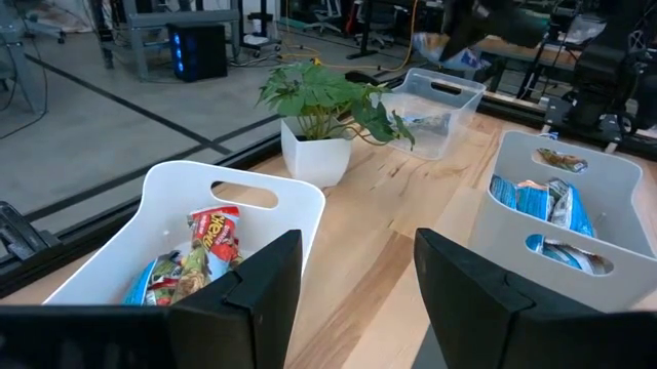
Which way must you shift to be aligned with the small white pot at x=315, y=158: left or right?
left

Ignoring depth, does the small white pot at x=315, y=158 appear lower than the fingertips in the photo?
no

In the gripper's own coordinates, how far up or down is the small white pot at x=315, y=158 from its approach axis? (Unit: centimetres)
down 4.0 cm

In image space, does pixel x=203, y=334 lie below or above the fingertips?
below

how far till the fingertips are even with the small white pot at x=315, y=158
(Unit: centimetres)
around 26.1 cm

